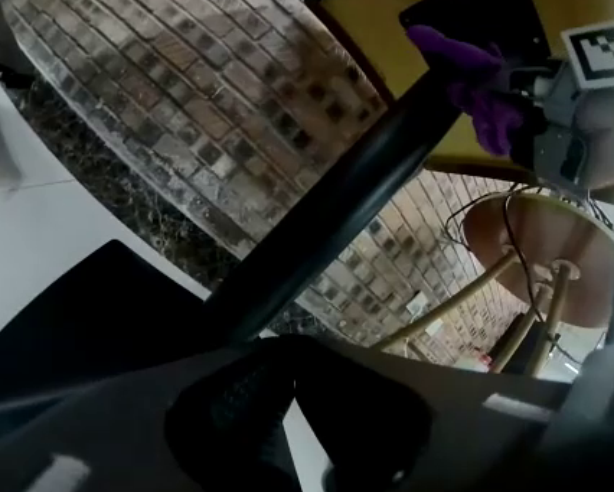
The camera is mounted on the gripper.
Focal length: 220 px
Of the two, the point at (316, 257) and the point at (146, 264), which one is farther back? Reply in plain English. The point at (146, 264) is more distant.
If I drew a straight line from the point at (459, 274) to the point at (358, 302), how long would it be, in centimeters? Reply in plain English. 54.3 centimeters
If I'm looking through this camera, how far away is the point at (228, 106), in centimeters? Reply in plain English. 43.0 centimeters from the camera.
